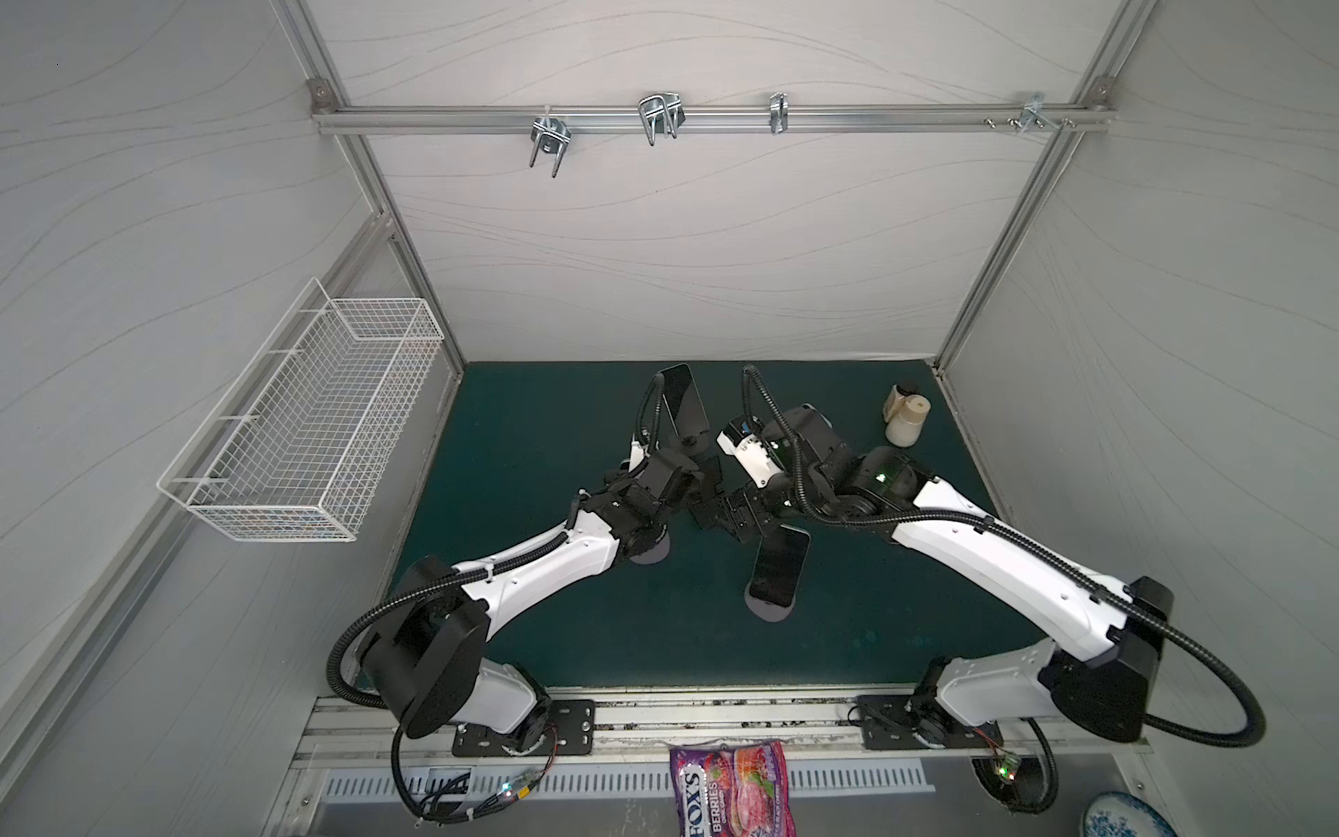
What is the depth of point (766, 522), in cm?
64.0
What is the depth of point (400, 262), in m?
1.022
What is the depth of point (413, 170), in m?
0.910
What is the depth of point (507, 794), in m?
0.686
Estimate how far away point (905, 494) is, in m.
0.500
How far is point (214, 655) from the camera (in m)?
0.610
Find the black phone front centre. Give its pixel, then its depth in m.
(789, 547), 0.745 m
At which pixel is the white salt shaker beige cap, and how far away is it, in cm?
(904, 430), 106.3 cm
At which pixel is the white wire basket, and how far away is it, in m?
(299, 441), 0.696 m
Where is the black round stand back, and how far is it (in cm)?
(684, 446), 109.3 cm
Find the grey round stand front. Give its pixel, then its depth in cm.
(774, 612), 85.4 cm
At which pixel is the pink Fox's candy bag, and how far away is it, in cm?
(746, 791), 67.8 cm
